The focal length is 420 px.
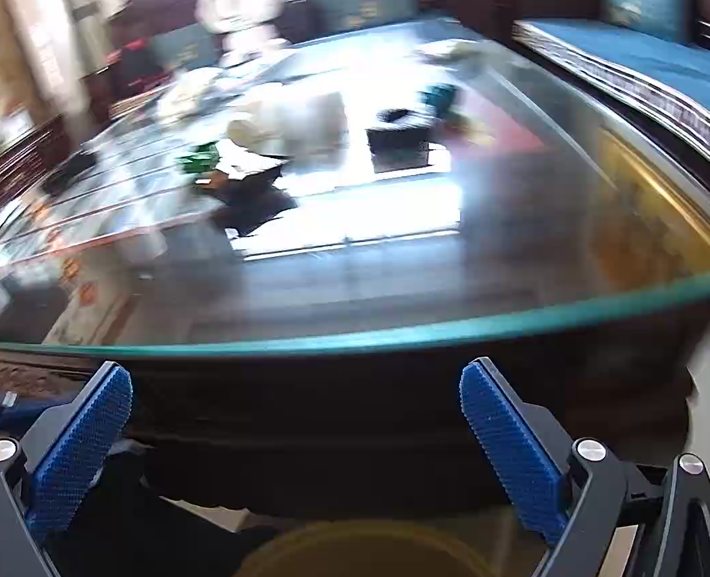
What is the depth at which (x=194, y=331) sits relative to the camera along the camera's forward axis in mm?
246

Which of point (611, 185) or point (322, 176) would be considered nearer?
point (611, 185)

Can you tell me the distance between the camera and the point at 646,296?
0.19 m

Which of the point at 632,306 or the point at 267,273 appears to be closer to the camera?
the point at 632,306

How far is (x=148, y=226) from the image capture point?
1.216ft

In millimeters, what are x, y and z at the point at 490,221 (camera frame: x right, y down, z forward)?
(95, -44, 274)

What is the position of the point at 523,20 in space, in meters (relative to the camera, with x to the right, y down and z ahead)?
(0.753, -1.074, 1.367)

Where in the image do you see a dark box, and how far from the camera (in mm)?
(397, 136), 369 mm

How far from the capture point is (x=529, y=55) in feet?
4.54

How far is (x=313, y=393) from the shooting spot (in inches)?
10.06

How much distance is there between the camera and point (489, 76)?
53.6 centimetres

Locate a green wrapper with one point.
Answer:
(201, 163)

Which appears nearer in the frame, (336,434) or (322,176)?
(336,434)

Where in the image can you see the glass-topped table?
[431, 261]

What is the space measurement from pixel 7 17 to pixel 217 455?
10.341ft

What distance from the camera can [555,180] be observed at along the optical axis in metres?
0.29

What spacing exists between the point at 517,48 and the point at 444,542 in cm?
179.8

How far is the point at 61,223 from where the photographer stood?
1.425ft

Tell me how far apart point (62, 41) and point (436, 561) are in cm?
302.9

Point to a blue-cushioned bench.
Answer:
(701, 78)

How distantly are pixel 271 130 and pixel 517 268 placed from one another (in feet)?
1.24
